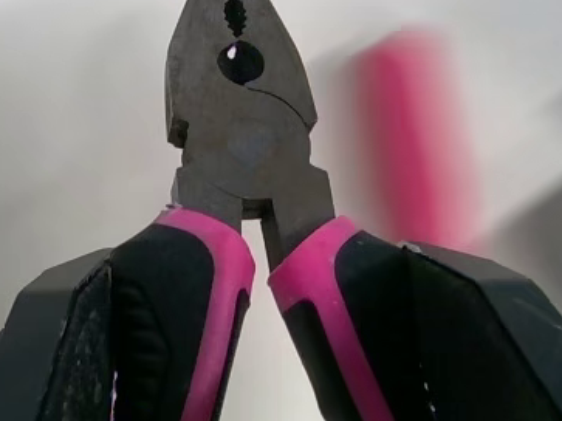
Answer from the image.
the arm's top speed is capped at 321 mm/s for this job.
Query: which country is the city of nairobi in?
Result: nairobi is in kenya.
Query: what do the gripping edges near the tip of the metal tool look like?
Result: jagged, with small teeth
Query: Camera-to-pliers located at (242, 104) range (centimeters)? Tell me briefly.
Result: It's about 11.4cm away.
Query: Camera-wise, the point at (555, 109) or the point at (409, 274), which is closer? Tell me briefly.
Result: The point at (409, 274).
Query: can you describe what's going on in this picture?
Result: a pair of pliers with dark metal jaws and pink and black handles is seen close up, with dark gripper fingers at the lower left and right. behind it is a pale surface with a blurry pink object off to the right.
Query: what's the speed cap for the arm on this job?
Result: the arm's top speed is capped at 321 mm/s.
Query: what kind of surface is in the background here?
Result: it's a plain, pale whitish surface with some soft shadows on it.
